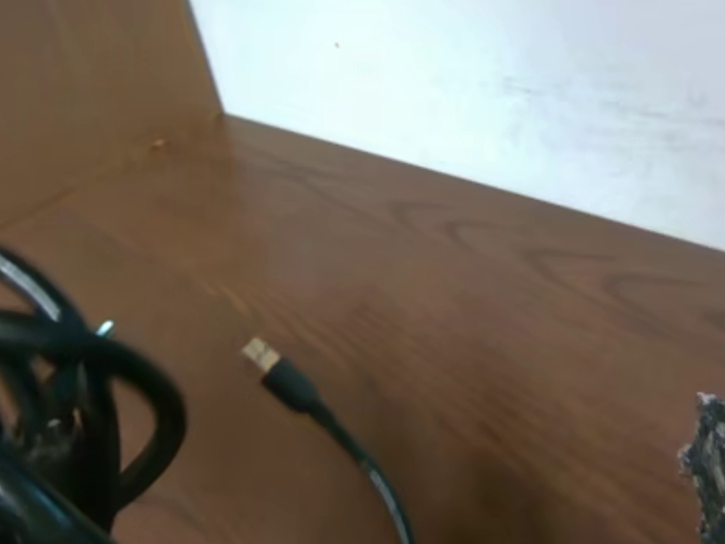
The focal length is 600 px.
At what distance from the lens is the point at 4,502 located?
7.6cm

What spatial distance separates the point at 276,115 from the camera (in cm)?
104.8

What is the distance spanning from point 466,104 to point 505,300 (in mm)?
274

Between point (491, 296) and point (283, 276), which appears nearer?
point (491, 296)

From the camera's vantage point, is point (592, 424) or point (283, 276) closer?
point (592, 424)

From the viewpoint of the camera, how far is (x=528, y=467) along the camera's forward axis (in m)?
0.473

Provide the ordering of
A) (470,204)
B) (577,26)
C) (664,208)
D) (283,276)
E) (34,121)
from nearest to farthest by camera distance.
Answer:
(577,26)
(664,208)
(283,276)
(470,204)
(34,121)

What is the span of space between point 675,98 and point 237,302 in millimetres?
512

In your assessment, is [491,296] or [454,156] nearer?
[491,296]

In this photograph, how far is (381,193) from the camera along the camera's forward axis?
2.727 feet

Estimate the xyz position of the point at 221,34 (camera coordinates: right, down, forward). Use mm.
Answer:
(-244, -411, 1029)

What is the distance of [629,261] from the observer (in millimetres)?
635

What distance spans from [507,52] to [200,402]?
1.647ft

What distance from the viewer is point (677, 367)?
52.0cm

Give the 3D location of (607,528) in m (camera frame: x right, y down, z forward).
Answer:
(0.174, 0.182, 0.425)

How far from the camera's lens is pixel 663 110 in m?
0.586

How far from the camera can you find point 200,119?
1.121 meters

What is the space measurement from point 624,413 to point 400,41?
0.527m

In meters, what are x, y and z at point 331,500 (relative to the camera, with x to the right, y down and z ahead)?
(-0.024, 0.182, 0.483)

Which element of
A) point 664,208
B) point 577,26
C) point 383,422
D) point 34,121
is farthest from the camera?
point 34,121

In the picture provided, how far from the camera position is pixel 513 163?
2.460 feet

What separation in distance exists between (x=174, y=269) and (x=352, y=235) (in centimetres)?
23.3

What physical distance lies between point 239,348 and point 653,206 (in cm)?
47.6
